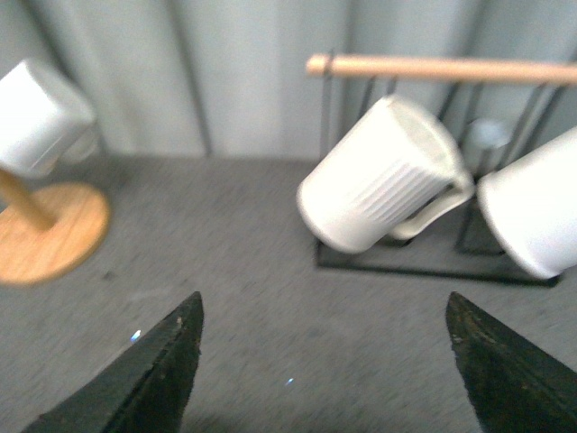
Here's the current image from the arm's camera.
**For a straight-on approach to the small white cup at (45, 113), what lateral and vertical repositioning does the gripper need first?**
199 mm left, 4 mm up

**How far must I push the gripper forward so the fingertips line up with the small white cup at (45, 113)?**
205 mm

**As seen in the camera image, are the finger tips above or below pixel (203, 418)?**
above

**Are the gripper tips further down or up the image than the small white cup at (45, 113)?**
down

